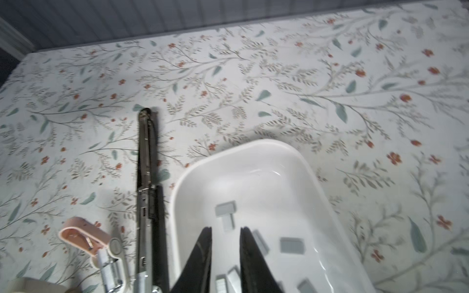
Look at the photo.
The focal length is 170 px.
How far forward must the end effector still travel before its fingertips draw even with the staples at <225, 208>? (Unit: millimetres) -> Approximately 106 millimetres.
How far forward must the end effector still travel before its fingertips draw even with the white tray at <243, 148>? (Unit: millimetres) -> Approximately 115 millimetres.
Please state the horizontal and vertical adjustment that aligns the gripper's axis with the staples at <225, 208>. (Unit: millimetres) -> 2 millimetres right, then 94 millimetres down.
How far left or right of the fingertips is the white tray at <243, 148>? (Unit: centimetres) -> 2.4 centimetres right.
